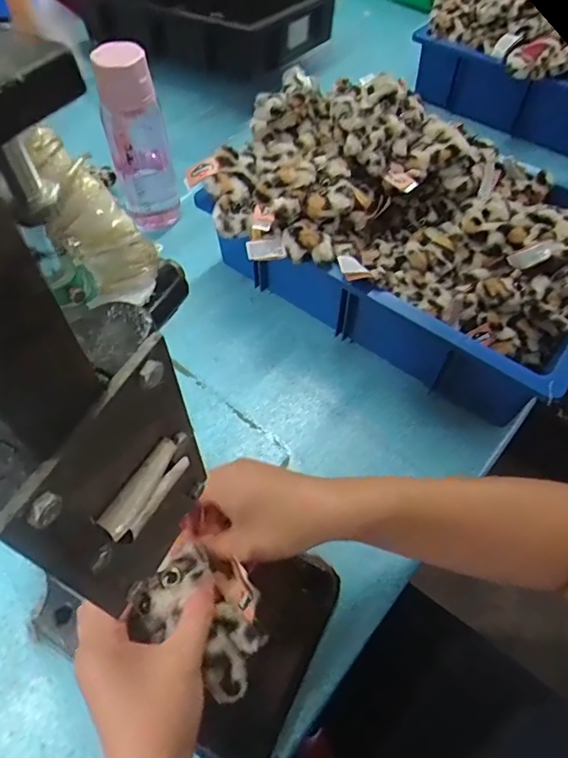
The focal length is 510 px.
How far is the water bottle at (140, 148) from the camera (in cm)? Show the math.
Endpoints: (113, 41), (160, 231)
Real size ~ 25.9 cm
Size in the image = sqrt((160 - 113)**2 + (231 - 41)**2) = 196 px
Distance from the camera = focal length * real size / size in the image = 510 * 25.9 / 196 = 67.4 cm
